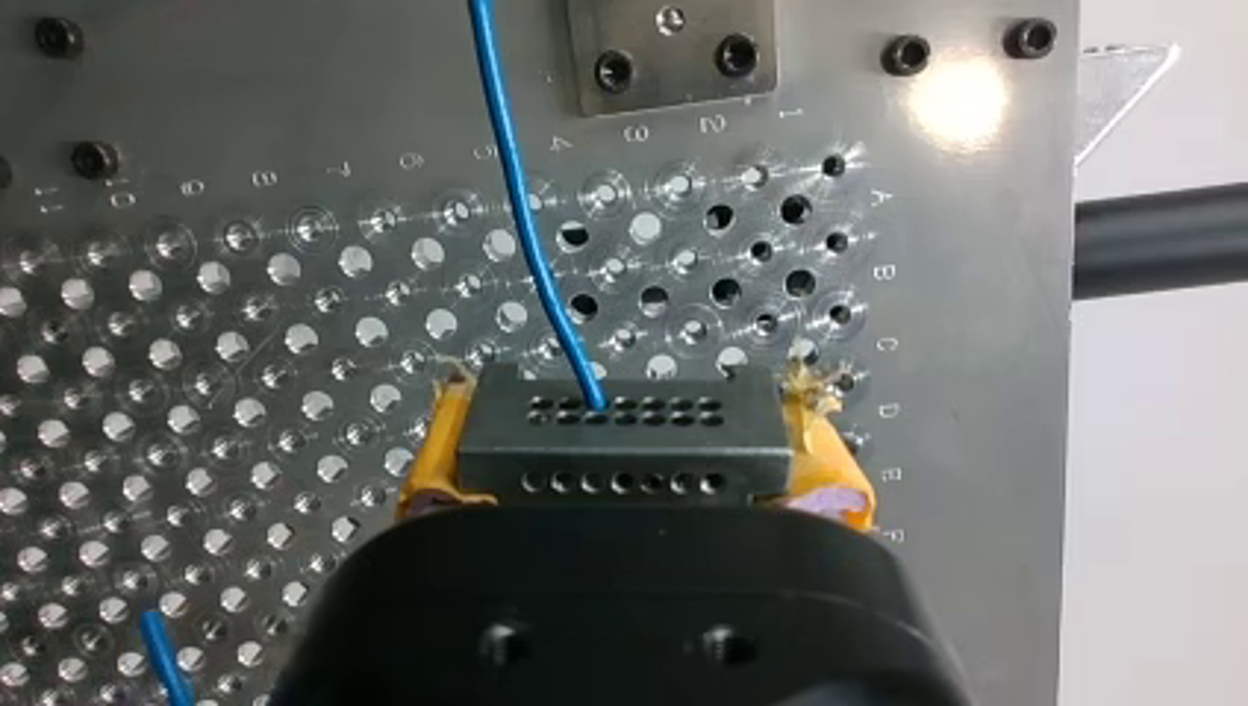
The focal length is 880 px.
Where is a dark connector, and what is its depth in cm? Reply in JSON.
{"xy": [619, 433], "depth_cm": 12.1}
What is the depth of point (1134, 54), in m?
0.24
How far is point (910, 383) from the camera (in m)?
0.25
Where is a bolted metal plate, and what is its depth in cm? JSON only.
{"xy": [669, 51], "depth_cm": 22.2}
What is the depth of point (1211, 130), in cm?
25.7
